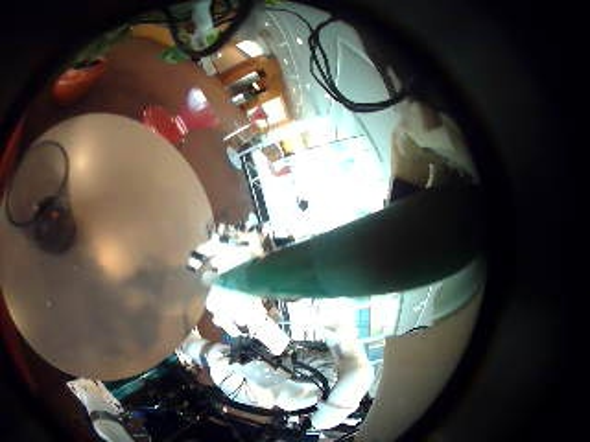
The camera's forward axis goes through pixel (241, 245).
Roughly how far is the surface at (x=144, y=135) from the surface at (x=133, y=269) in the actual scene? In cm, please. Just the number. 52
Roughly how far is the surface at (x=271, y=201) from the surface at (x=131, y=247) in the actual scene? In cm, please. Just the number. 358
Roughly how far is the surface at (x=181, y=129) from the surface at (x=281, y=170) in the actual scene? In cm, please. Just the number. 198
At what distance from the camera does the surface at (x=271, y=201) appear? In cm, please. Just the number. 353
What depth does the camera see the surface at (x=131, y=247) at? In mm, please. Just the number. 340
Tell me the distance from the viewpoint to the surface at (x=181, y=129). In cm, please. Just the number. 102
